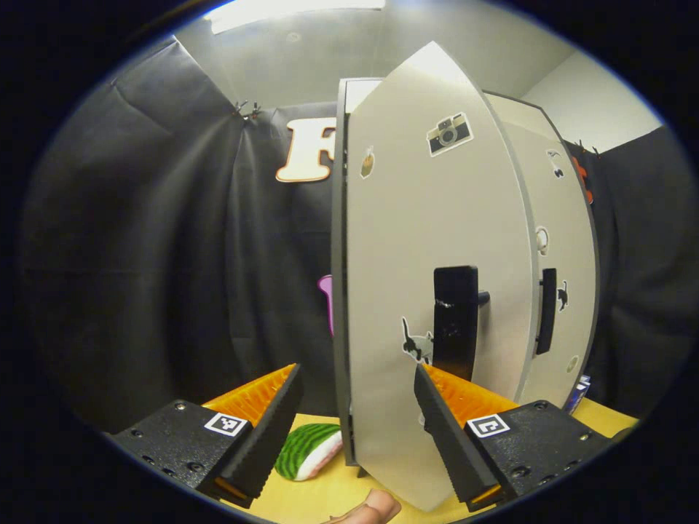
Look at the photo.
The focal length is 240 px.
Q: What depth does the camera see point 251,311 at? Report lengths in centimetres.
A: Point 251,311 sits about 63.2 centimetres away.
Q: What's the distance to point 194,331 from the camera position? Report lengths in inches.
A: The depth is 17.7 inches.
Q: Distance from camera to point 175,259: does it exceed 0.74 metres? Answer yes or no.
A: No.
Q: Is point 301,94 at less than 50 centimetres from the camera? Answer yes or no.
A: No.
